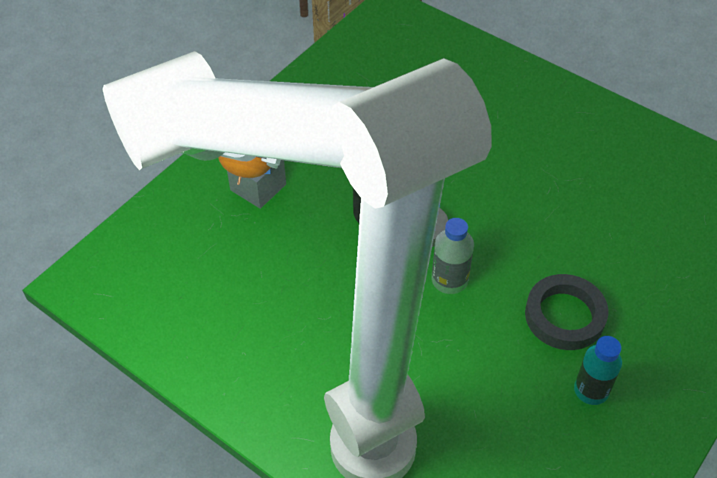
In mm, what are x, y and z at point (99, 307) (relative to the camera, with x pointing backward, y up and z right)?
(-1350, -97, -369)

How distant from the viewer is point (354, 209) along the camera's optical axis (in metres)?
1.44

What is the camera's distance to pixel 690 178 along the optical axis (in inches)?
58.81

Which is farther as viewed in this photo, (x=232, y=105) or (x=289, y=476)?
(x=289, y=476)

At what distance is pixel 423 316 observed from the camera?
4.394 ft

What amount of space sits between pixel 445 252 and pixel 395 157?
2.126ft

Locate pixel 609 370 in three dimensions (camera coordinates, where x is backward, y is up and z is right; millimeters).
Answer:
(-1189, -164, 314)

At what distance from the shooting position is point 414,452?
1.18 meters

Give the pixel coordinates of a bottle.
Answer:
(599,371)

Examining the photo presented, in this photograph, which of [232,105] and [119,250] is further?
[119,250]

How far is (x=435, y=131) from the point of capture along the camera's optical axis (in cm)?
66.8

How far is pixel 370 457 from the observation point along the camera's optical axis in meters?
1.17

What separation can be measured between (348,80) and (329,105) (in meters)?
0.93

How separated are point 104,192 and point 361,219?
6.692 feet

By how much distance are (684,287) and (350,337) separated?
0.49m

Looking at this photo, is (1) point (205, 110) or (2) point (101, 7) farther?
(2) point (101, 7)

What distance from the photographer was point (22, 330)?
241.9 cm

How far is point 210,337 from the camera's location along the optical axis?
1.32 m
